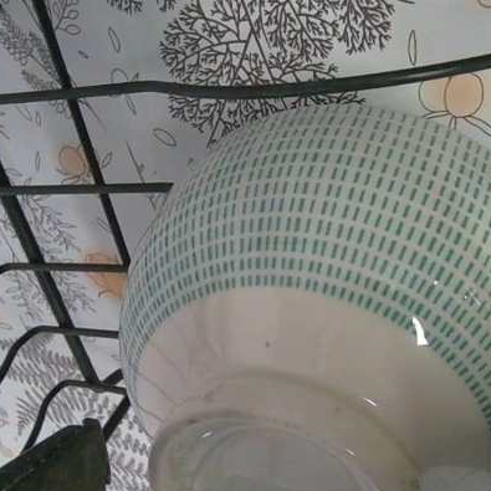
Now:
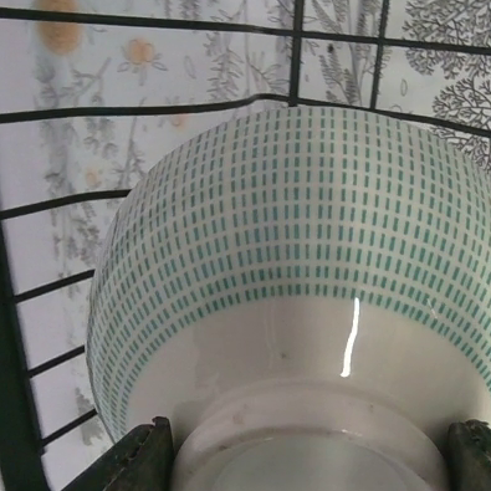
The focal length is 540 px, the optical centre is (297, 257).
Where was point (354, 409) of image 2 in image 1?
moved
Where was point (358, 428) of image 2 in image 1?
moved
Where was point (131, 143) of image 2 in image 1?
out of view
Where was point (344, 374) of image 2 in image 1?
moved
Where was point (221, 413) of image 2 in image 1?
moved
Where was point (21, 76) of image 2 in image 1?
out of view
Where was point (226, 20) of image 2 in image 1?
out of view
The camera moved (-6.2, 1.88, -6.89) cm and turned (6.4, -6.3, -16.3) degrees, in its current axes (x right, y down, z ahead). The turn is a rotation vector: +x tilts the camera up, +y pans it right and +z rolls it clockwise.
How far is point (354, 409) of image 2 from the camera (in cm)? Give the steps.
In image 1: it moved, so can't triangulate
Estimated depth ≈ 8.1 cm
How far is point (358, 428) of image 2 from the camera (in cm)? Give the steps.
In image 1: it moved, so can't triangulate
Estimated depth ≈ 7.9 cm
